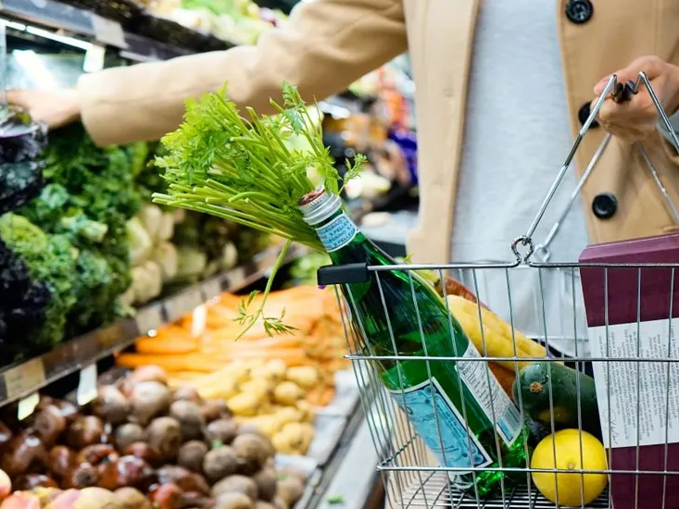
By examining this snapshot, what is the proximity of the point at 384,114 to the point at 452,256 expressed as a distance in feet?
14.0

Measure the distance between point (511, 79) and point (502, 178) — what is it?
165 millimetres

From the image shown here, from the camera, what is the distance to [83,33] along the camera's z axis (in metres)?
1.66

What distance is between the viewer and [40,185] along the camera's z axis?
1.51 m

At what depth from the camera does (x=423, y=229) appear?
1417 mm

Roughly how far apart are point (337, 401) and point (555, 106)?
5.12ft

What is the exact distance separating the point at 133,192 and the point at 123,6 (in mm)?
471

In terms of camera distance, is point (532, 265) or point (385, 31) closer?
point (532, 265)

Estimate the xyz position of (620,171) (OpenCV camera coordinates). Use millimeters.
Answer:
(428, -127, 1257)

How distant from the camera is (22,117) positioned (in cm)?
148

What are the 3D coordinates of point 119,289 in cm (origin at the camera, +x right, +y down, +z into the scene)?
(-52, 8, 194)

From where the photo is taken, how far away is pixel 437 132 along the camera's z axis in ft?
4.55

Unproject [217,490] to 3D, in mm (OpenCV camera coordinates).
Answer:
(-271, 525, 1835)

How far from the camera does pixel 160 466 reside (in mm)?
1839

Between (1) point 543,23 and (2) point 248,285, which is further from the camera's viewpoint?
(2) point 248,285

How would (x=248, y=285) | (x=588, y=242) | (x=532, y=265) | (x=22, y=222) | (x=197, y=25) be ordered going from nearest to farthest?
(x=532, y=265), (x=588, y=242), (x=22, y=222), (x=197, y=25), (x=248, y=285)

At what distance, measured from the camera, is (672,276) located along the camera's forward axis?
73cm

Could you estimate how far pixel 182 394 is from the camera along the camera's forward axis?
6.64 ft

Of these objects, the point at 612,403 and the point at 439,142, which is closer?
the point at 612,403

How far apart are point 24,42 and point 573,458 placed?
135 centimetres

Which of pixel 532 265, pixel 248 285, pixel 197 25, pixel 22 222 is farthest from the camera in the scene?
pixel 248 285

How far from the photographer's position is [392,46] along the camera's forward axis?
1.58 meters

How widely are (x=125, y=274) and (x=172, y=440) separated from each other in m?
0.41
